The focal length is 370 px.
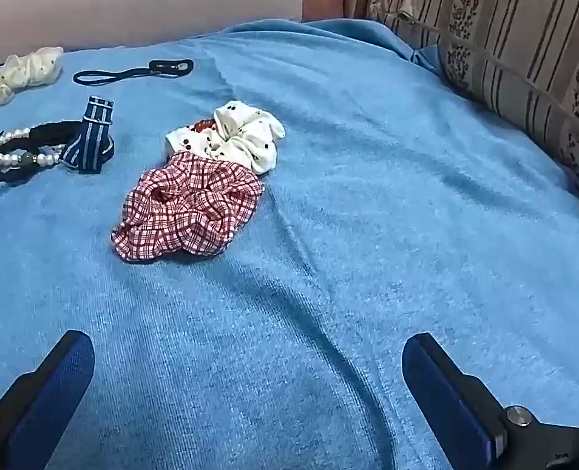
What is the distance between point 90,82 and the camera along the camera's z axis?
380 mm

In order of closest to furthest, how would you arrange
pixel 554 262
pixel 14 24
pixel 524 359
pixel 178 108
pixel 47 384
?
1. pixel 47 384
2. pixel 524 359
3. pixel 554 262
4. pixel 178 108
5. pixel 14 24

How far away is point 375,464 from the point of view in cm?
14.6

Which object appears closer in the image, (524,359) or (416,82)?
(524,359)

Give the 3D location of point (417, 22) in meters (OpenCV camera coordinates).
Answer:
(0.229, -0.357, 0.535)

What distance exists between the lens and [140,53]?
481 millimetres

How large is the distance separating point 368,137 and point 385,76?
197 millimetres

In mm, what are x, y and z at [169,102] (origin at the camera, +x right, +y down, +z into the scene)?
(-127, -143, 368)

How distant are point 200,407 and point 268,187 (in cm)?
16.6

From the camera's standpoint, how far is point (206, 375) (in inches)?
6.63

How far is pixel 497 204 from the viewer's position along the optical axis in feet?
0.934

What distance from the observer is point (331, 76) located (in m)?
0.442

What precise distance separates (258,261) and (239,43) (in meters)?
0.450

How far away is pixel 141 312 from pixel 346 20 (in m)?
0.618

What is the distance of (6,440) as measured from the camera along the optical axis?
51 millimetres

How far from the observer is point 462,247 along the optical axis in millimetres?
245

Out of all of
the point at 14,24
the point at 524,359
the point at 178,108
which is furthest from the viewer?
the point at 14,24

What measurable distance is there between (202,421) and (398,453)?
93 millimetres

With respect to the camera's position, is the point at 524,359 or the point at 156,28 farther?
the point at 156,28

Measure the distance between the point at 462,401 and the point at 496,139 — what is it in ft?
1.240

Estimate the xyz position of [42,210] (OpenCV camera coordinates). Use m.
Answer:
(-0.184, -0.017, 0.234)

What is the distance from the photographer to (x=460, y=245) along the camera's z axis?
9.69 inches

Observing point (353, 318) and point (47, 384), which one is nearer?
point (47, 384)
